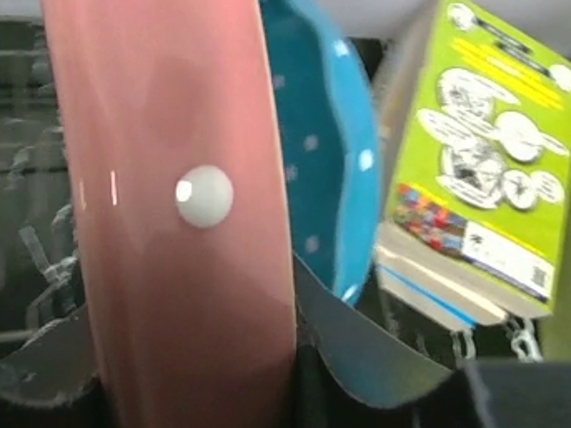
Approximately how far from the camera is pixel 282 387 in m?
0.086

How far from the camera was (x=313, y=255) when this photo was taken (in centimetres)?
25.9

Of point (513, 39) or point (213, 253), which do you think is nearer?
point (213, 253)

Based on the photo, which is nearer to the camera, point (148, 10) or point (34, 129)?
point (148, 10)

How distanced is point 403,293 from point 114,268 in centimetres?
39.8

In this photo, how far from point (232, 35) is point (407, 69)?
1.317ft

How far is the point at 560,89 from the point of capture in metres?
0.488

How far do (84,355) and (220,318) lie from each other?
0.019 m

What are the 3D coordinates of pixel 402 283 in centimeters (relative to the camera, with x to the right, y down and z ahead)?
(7.6, 4.6, 44.6)

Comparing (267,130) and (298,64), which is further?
(298,64)

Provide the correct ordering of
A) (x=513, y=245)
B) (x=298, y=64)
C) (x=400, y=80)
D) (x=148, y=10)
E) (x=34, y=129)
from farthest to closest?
(x=400, y=80)
(x=513, y=245)
(x=34, y=129)
(x=298, y=64)
(x=148, y=10)

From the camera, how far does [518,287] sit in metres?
0.418

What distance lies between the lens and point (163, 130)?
0.075 metres

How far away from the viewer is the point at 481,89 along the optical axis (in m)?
0.455

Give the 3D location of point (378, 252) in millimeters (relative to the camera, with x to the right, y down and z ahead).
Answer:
(58, 24, 422)

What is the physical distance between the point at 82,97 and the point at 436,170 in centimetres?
36.6

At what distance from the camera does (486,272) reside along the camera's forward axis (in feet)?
1.351

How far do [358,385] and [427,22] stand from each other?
435 millimetres

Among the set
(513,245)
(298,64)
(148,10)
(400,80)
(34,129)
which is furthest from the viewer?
(400,80)

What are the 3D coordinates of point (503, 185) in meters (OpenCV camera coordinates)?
(0.141, -0.019, 0.437)

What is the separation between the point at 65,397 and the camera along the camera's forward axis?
7.0 cm

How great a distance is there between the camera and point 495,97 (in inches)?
18.03

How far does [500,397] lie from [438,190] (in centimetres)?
38.2
